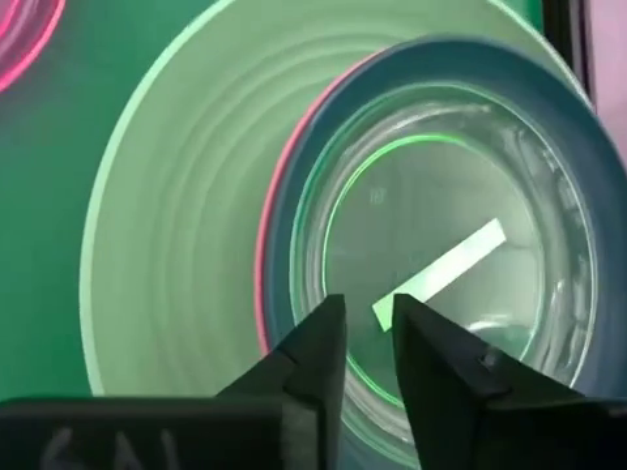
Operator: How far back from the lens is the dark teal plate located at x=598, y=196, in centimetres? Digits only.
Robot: 19.9
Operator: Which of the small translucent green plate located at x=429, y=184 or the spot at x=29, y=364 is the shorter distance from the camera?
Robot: spot at x=29, y=364
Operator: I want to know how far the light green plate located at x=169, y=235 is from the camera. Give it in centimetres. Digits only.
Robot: 14.7
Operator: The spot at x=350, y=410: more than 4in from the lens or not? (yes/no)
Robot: yes
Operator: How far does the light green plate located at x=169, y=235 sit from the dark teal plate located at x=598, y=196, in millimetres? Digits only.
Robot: 196
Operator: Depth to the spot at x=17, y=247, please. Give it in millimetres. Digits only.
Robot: 152
